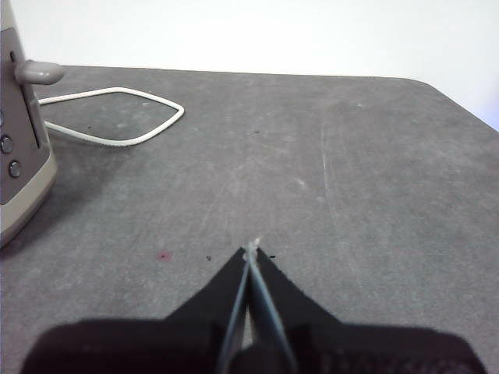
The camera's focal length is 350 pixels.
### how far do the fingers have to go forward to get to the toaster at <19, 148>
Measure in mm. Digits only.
149

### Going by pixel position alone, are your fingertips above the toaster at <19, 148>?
no

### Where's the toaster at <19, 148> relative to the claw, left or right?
left

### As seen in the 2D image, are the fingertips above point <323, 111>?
no

